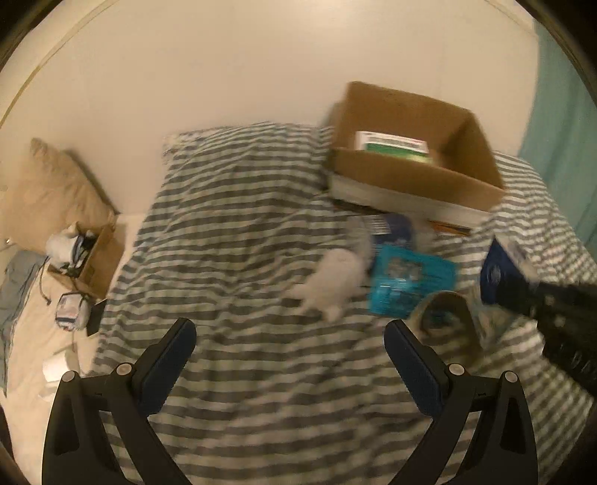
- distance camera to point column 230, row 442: 4.7 inches.
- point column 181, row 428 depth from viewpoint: 5.0 inches.
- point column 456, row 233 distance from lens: 10.2 inches.
